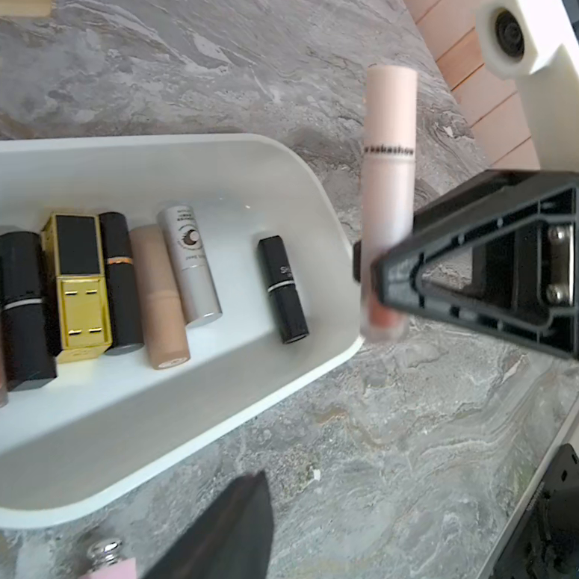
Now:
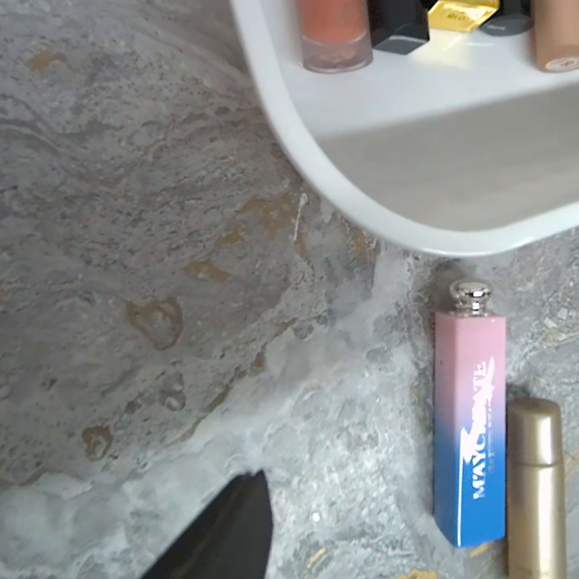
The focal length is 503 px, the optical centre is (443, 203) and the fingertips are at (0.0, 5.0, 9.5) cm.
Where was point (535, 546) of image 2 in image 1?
out of view
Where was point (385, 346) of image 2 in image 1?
out of view
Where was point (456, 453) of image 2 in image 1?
out of view
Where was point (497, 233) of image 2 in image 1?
[114, 488]
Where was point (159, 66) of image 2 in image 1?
out of view
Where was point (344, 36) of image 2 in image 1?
out of view
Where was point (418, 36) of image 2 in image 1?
[47, 377]
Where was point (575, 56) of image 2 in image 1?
[179, 357]
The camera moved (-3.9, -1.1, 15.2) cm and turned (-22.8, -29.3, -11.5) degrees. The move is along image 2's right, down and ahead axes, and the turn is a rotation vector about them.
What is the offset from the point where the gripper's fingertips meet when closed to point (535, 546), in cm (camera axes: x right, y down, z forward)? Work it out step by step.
In image 1: out of view, so can't triangulate
Estimated depth ≈ 17.5 cm
Right of the camera ≈ 3.2 cm
Down from the camera ≈ 11.2 cm
From the fingertips = (right, down, depth) - fingertips = (3.2, 11.2, 17.5) - (0.0, 5.0, 9.5) = (3.2, 6.2, 8.0) cm
Is that point where the fingertips would close? no
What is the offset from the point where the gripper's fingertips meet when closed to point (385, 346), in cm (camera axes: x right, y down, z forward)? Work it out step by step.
In image 1: out of view, so can't triangulate
Estimated depth ≈ 17.3 cm
Right of the camera ≈ -2.0 cm
Down from the camera ≈ 4.6 cm
From the fingertips = (right, down, depth) - fingertips = (-2.0, 4.6, 17.3) - (0.0, 5.0, 9.5) = (-2.0, -0.4, 7.8) cm
Is that point where the fingertips would close? no
